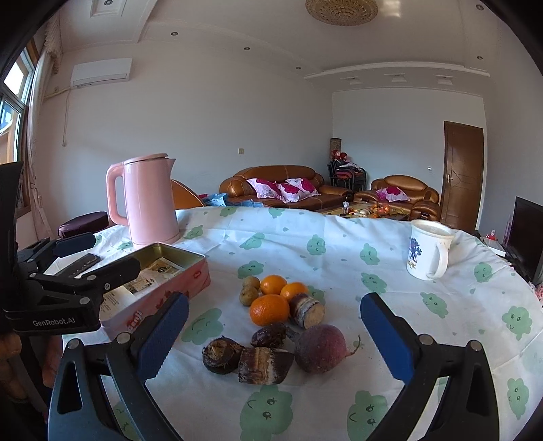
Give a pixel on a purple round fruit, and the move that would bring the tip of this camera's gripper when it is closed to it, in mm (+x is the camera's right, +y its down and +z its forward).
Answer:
(321, 347), offset (39, 61, 27)

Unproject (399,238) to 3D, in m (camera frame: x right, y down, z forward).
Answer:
(0.287, 0.011, 0.416)

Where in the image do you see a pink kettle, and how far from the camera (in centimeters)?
(149,200), 42.5 centimeters

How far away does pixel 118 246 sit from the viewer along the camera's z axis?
44.9 centimetres

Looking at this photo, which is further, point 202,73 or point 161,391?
point 202,73

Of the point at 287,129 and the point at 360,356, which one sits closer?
the point at 360,356

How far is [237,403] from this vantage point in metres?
0.137

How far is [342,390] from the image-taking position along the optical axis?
0.146 m

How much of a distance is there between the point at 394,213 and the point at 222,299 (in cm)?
223.6

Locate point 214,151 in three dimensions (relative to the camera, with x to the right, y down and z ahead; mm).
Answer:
(-831, -1141, 2657)

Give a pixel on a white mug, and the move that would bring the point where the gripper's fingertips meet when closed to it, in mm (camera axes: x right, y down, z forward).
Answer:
(429,249), offset (272, -9, 162)

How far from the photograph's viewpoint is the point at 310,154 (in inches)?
156.97

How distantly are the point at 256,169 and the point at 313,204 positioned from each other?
0.982 meters

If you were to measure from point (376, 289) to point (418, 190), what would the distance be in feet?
12.116

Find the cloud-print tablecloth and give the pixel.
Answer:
[339,244]

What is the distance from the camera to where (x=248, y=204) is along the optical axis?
1.764 m

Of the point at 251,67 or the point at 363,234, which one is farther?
the point at 251,67

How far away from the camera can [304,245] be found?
1.528 ft

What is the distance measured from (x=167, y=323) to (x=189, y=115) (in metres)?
2.891

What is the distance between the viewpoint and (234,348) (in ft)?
0.582

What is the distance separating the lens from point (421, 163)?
313.3cm
